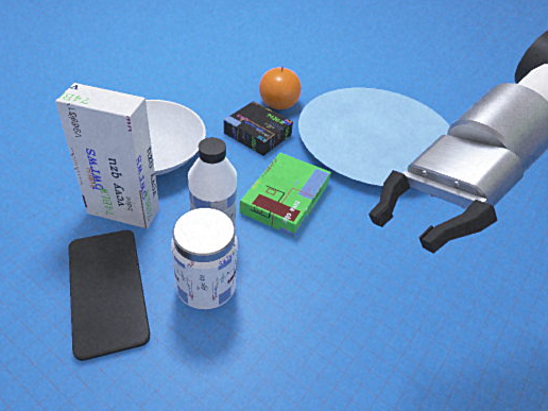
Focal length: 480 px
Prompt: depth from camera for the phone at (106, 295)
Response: Around 535 millimetres.

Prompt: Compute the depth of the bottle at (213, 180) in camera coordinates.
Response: That's 526 millimetres.

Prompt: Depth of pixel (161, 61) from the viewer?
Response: 904 millimetres or so.

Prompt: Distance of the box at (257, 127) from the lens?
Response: That's 734 millimetres.

